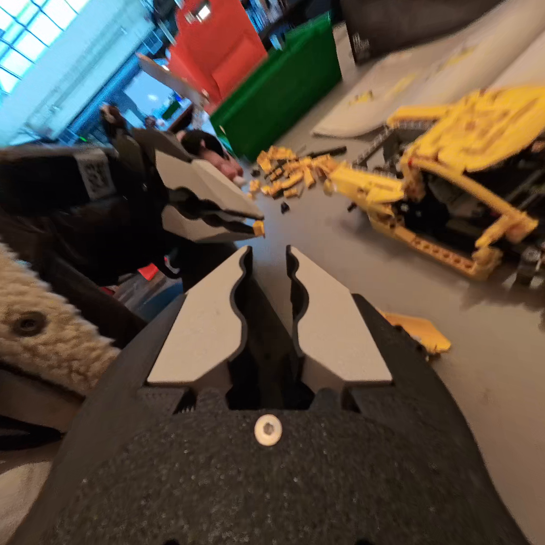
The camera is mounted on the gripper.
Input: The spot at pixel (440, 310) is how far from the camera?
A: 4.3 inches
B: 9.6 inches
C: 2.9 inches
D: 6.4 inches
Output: D
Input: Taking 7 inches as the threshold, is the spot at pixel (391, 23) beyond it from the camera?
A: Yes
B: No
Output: A
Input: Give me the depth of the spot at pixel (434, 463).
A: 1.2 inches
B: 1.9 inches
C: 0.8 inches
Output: B
